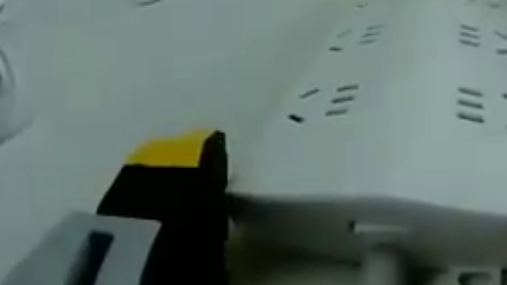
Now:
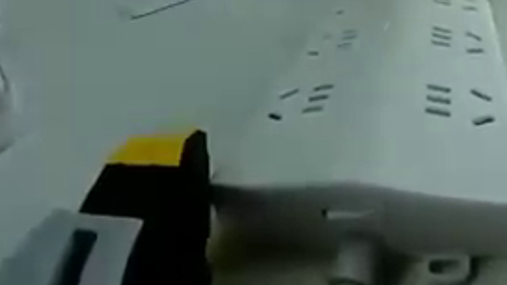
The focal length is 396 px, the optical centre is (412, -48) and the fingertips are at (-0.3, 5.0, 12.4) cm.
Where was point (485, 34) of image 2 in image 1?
out of view
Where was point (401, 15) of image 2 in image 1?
[427, 11]
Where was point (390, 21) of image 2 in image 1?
[416, 17]
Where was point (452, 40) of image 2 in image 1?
[480, 39]
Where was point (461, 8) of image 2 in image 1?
[487, 5]
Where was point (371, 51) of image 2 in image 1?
[397, 49]
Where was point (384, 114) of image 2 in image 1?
[413, 119]
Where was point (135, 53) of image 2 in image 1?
[145, 42]
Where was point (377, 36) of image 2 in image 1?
[403, 33]
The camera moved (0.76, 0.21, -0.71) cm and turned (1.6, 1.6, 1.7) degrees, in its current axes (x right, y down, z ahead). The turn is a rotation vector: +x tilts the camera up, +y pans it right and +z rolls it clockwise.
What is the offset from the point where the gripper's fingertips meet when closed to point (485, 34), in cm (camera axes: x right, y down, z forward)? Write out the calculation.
Match in image 1: out of view, so can't triangulate
Depth: about 16.5 cm
Right of the camera = (x - centre x) * depth / focal length = (485 - 412) * 16.5 / 396 = 3.0 cm
Down from the camera = (y - centre y) * depth / focal length = (34 - (-48)) * 16.5 / 396 = 3.4 cm
From the fingertips = (right, down, depth) - fingertips = (3.0, 3.4, 16.5) - (-0.3, 5.0, 12.4) = (3.3, -1.6, 4.1) cm
Between the fingers? no
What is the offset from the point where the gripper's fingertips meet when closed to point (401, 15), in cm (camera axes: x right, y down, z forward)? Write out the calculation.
Match in image 1: (427, 11)
Lens distortion: small
Without the rotation = (427, 11) rotated by (-1.6, -1.6, -1.7) degrees = (418, 22)
Parallax in x = 418 - 401 = 17 px
Pixels from centre = 418 - 412 = 6 px
Depth = (focal length * move right - pixels from centre * move ahead) / parallax = (396 * 0.76 - 6 * (-0.71)) / 17 = (300.96 - (-4.26)) / 17 = 305.22 / 17 = 18.0 cm
Right of the camera = (x - centre x) * depth / focal length = (401 - 412) * 18.0 / 396 = -0.5 cm
Down from the camera = (y - centre y) * depth / focal length = (15 - (-48)) * 18.0 / 396 = 2.9 cm
From the fingertips = (right, down, depth) - fingertips = (-0.5, 2.9, 18.0) - (-0.3, 5.0, 12.4) = (-0.2, -2.1, 5.6) cm
Between the fingers? no
